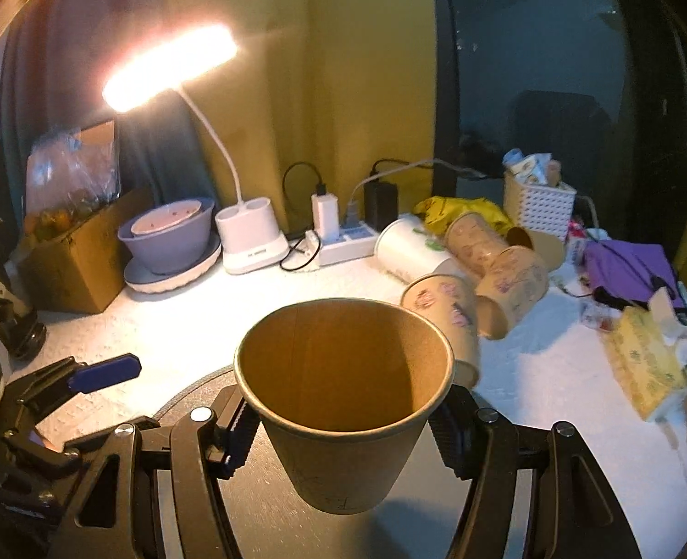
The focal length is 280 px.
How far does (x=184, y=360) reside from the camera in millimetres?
252

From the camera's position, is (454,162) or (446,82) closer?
(446,82)

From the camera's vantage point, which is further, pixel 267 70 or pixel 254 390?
pixel 267 70

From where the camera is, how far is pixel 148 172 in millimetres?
422

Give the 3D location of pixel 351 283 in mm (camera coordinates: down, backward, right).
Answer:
(5, -358, 10)

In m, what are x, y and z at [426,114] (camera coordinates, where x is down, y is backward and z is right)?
(-0.241, -0.350, 0.121)

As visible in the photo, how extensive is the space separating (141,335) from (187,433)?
30.1cm

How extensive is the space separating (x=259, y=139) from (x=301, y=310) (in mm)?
345

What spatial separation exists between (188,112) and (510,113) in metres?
0.589

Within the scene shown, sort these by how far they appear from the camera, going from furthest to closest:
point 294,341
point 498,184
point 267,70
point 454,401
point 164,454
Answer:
point 498,184 > point 267,70 > point 294,341 > point 454,401 > point 164,454

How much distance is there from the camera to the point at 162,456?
60mm

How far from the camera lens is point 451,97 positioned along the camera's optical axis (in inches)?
15.27

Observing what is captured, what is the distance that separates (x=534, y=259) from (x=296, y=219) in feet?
1.171

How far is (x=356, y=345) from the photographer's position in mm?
122

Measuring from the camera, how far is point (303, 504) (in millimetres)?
140

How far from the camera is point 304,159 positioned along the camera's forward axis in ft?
1.344

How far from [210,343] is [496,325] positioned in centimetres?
29.2

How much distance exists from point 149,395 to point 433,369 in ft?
0.859

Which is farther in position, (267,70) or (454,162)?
(454,162)

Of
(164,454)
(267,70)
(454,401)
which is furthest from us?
(267,70)

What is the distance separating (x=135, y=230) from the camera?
1.143 feet

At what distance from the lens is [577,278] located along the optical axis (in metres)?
0.315

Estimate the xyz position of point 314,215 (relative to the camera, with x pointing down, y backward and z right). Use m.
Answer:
(-0.093, -0.407, -0.043)
